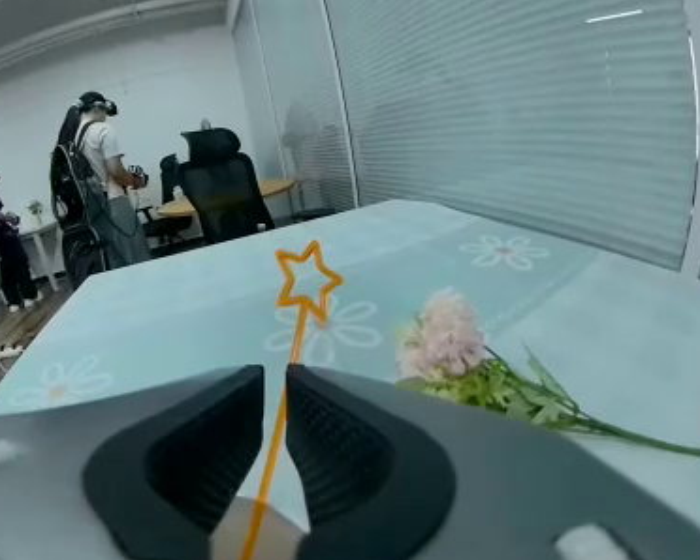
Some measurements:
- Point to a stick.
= [273, 451]
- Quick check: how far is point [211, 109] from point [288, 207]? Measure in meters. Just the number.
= 1.71
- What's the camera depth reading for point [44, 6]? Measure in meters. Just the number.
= 1.00
